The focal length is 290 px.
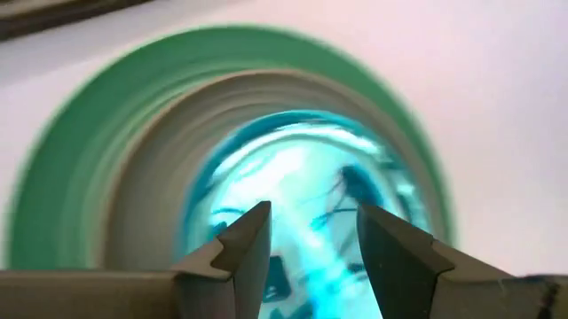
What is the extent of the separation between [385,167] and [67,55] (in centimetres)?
21.3

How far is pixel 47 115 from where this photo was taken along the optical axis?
162 mm

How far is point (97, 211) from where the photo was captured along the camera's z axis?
16.0 centimetres

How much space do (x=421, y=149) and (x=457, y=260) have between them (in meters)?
0.15

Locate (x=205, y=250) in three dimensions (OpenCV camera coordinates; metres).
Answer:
(-0.019, 0.021, 0.067)

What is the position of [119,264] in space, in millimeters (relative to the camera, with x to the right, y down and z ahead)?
(-92, 56, 156)

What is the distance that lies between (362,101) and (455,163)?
126mm

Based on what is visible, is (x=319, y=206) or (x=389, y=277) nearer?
(x=389, y=277)

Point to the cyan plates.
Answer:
(302,177)

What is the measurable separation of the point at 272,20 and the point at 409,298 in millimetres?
228

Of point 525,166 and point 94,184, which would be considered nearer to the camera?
point 94,184

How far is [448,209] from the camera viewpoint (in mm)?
195

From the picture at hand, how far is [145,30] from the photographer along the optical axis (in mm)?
197

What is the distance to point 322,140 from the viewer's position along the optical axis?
185mm

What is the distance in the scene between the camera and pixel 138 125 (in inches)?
6.69

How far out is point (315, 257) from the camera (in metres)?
0.16

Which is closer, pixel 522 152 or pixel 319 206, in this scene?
pixel 319 206

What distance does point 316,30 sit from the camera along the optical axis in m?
0.25
